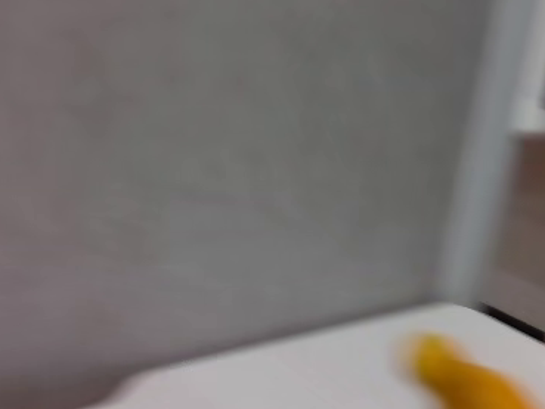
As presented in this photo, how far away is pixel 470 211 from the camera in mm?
847

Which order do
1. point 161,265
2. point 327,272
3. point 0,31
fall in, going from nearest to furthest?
1. point 0,31
2. point 161,265
3. point 327,272

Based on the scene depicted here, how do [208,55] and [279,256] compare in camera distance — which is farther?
[279,256]

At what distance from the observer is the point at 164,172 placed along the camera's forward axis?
22.64 inches

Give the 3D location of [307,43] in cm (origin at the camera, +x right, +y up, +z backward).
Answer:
(2.5, 11.4, -63.0)

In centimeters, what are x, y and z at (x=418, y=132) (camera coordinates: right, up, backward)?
(12.3, 6.1, -75.8)

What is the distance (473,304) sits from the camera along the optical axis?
0.89m

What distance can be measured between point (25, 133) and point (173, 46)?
107 mm

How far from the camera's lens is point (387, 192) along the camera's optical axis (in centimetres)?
75.9

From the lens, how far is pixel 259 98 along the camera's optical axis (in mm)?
613

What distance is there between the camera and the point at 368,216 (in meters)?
0.75

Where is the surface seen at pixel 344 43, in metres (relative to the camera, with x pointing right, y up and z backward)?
(0.053, 0.119, -0.657)

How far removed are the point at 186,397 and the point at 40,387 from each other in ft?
0.31

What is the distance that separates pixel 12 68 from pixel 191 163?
145 mm

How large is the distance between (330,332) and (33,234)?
11.99 inches

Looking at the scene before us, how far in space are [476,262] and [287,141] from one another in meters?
0.30

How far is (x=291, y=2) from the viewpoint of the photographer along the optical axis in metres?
0.60

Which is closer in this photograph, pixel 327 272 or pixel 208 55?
pixel 208 55

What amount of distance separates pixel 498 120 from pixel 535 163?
1743mm

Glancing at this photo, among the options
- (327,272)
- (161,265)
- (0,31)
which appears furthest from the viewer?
(327,272)

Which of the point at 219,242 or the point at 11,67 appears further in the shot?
the point at 219,242

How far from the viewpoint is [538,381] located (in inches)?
29.44

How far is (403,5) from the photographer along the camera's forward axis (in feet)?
2.25
